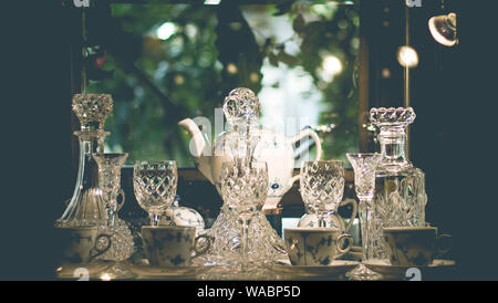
Query: Do you know how wide the crystal lidded jar @ <395, 177> is? Measure in centimetres. Leave out the unit.
Result: 7
Query: Check which is bigger: the cut crystal decanter @ <226, 218> or the porcelain saucer @ <403, 270>.
Result: cut crystal decanter
Query: Sanity check: how long is the crystal lidded jar @ <395, 177> really? Measure in centimetres. Leave out the unit.
Result: 23
Query: Give me the depth of the porcelain saucer @ <403, 270>. Measure in centimetres. Leave out the unit.
Result: 144
Query: Estimate the true distance between the crystal lidded jar @ <395, 177> and the porcelain saucer @ <403, 270>. Measure in centimetres. Leave out the unit.
Result: 20
